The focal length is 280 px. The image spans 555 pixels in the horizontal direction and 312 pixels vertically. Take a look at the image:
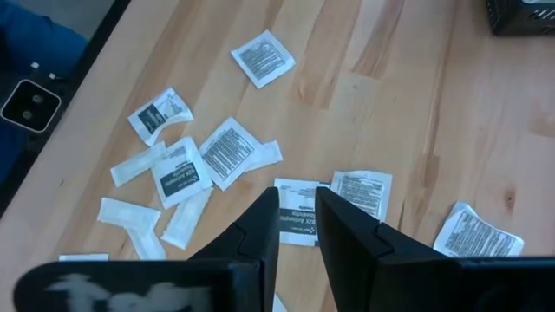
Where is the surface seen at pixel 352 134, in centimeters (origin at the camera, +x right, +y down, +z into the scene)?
(7.3, -1.8, 27.0)

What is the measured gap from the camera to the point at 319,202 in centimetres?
10.1

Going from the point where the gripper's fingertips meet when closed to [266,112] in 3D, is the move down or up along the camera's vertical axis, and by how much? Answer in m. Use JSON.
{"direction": "up", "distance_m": 0.061}

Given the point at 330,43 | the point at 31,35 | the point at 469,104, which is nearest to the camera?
the point at 469,104

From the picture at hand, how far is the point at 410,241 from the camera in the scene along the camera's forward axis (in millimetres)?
67

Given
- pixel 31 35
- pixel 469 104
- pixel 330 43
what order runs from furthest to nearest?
pixel 31 35
pixel 330 43
pixel 469 104

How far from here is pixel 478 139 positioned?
0.257m

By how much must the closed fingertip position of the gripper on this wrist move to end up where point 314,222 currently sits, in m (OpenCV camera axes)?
(0.023, 0.041, 0.138)

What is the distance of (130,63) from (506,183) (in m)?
0.395

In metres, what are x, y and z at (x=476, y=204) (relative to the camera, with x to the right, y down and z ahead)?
(0.172, 0.043, 0.241)

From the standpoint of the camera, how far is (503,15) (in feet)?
0.871

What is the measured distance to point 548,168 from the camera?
0.244m

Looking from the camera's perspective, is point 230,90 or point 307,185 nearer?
point 307,185

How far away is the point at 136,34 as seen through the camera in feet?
1.088

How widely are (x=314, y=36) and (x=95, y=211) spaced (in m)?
0.285

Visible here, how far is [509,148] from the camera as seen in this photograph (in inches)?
9.93

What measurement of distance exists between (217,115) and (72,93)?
17.2 centimetres

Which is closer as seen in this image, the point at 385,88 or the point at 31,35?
the point at 385,88

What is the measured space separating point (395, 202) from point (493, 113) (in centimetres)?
13.1

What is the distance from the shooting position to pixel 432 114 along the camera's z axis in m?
0.269

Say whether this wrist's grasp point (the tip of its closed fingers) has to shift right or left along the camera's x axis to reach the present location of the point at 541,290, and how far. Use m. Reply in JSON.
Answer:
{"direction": "right", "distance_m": 0.023}

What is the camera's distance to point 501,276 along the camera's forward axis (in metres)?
0.035

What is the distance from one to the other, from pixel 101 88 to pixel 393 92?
31.3cm

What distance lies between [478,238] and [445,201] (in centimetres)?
3.7

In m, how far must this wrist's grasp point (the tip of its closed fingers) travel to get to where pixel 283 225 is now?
0.146

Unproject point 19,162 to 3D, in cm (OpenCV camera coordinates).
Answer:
(-26.8, 0.9, 29.2)
